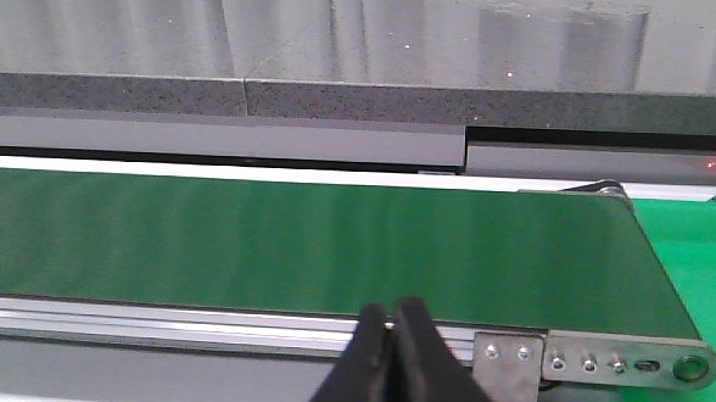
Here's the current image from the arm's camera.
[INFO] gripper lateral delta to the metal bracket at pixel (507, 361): right 5.7 cm
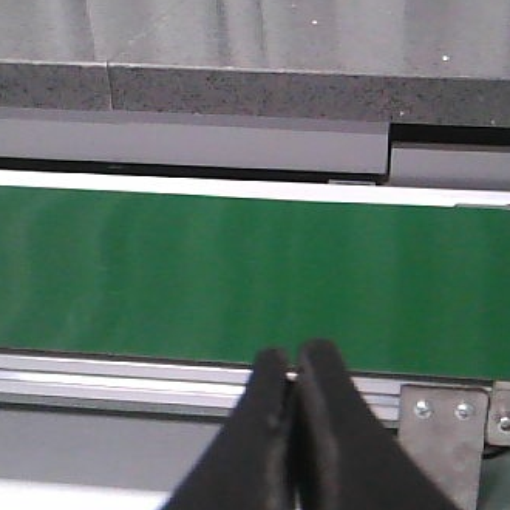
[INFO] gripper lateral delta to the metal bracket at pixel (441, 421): right 5.7 cm
